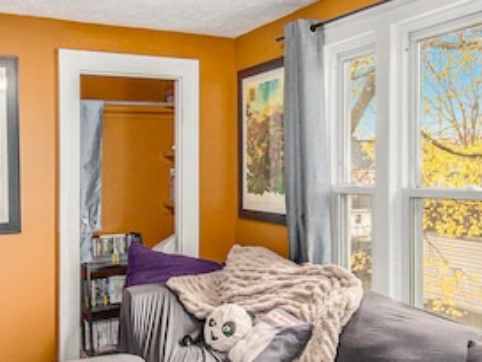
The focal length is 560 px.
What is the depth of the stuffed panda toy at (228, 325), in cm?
277.7
